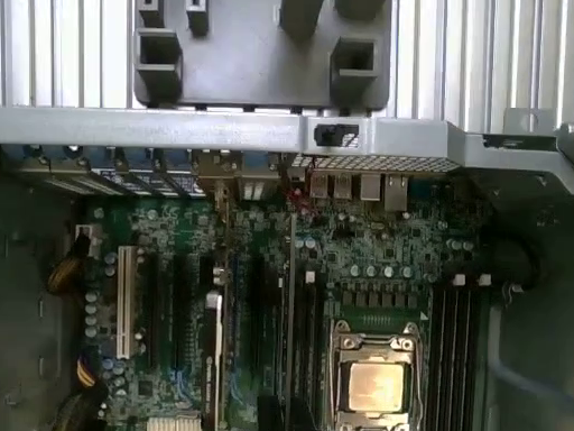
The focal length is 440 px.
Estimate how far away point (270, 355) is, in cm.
35.1
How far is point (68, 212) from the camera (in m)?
0.327
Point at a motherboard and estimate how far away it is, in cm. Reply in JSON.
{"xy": [296, 292], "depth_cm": 34.5}
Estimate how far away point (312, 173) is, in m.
0.323
